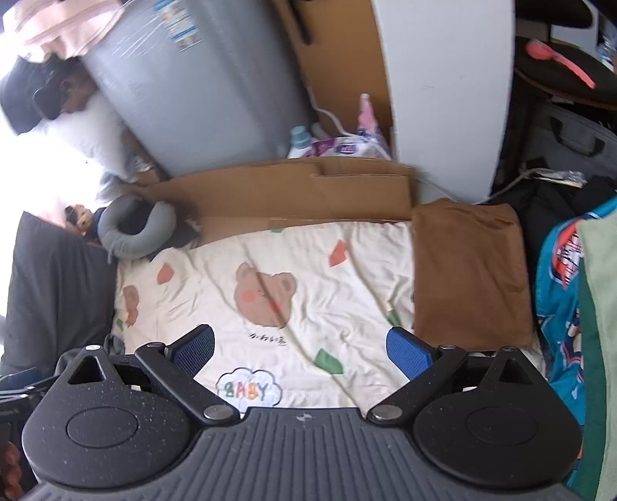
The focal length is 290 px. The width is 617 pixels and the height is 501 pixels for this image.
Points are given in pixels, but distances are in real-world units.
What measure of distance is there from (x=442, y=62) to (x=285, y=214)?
23.88 inches

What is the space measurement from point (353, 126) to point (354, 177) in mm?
339

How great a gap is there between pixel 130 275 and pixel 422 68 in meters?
1.013

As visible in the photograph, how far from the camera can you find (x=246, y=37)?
1.718 ft

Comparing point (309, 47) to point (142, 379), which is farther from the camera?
point (309, 47)

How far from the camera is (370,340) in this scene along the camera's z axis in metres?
0.599

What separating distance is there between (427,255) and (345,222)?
0.931 ft

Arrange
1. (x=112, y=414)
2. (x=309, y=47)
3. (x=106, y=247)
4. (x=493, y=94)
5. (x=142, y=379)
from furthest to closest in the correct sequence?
(x=106, y=247), (x=309, y=47), (x=493, y=94), (x=142, y=379), (x=112, y=414)

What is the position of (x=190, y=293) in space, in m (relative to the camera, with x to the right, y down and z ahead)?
(-0.350, 0.104, 0.812)

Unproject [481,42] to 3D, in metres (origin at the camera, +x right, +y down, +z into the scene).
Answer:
(0.289, -0.359, 0.304)

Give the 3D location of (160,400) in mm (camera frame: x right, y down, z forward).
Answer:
(-34, 33, 55)

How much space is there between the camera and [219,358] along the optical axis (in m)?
0.681

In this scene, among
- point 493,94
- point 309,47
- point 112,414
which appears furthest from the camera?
point 309,47

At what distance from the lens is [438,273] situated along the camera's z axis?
1.725 feet

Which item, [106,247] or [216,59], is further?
[106,247]

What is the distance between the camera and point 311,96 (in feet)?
2.563

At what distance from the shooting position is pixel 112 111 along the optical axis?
2.081 feet

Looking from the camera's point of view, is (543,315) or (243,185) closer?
(543,315)

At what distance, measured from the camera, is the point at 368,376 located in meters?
0.561

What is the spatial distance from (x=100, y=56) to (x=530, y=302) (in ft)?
3.916

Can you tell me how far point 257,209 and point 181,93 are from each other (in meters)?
0.426

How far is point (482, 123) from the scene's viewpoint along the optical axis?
1.476 feet

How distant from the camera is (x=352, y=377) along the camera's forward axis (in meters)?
0.571
